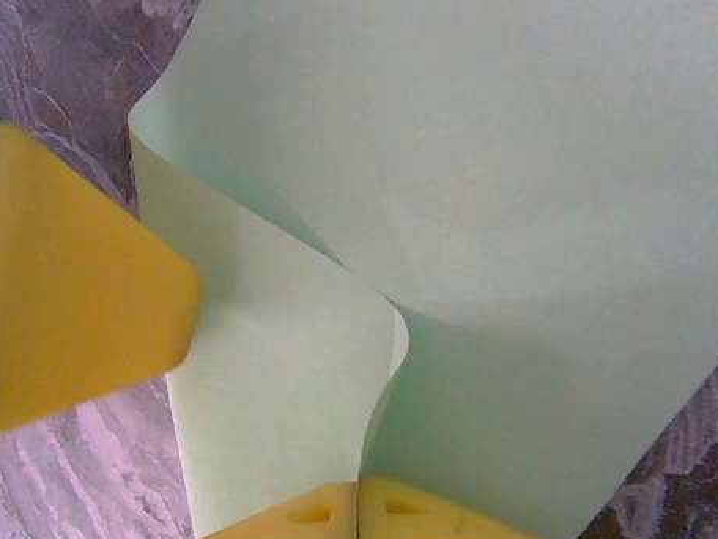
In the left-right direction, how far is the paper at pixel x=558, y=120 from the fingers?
right 2.6 centimeters

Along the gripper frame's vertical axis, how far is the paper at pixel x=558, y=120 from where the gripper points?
up 5.6 centimeters

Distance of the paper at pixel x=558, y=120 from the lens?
approximately 8.1 centimeters

